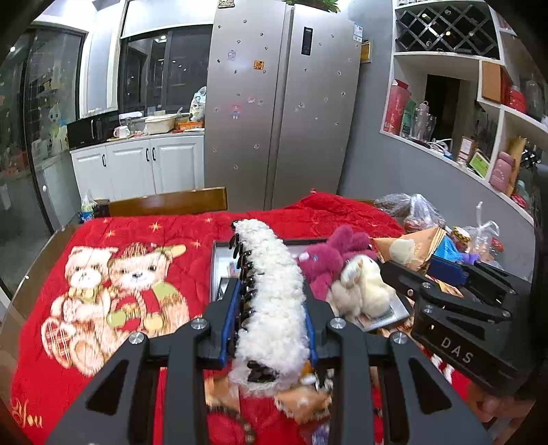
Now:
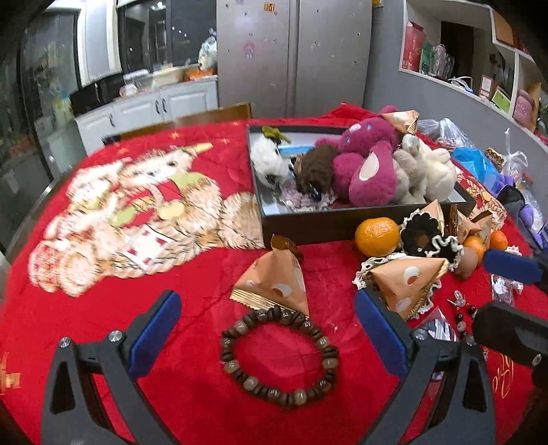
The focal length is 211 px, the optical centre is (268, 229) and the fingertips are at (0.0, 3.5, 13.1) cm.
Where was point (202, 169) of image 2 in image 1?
[175, 281]
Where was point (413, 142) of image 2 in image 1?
[350, 277]
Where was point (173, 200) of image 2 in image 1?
[154, 312]
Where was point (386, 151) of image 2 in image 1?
[324, 286]
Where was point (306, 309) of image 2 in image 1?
[238, 409]
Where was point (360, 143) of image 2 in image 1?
[305, 276]
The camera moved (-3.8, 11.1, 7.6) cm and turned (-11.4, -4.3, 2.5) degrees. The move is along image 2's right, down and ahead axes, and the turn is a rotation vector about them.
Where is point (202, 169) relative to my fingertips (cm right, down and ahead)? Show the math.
Same point in image 1: (175, 281)
Lens distortion: too large to triangulate
Estimated depth ≈ 27.4 cm
Right of the camera ≈ -9.2 cm
Down from the camera ≈ -8.2 cm
Offset = (right, down, depth) - fingertips = (-9.2, -8.2, 27.4) - (0.0, 3.5, 13.1) = (-9.2, -11.7, 14.3) cm
Would the fingertips close on that exact spot? no
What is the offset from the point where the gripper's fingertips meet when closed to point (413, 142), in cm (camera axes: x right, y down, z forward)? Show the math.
Same point in image 1: (350, 277)
Lens distortion: too large to triangulate
Estimated depth ≈ 19.2 cm
Right of the camera ≈ 17.2 cm
Down from the camera ≈ -10.4 cm
Offset = (right, down, depth) - fingertips = (17.2, -10.4, 19.2) - (0.0, 3.5, 13.1) = (17.2, -13.9, 6.1) cm
Would the fingertips close on that exact spot? no
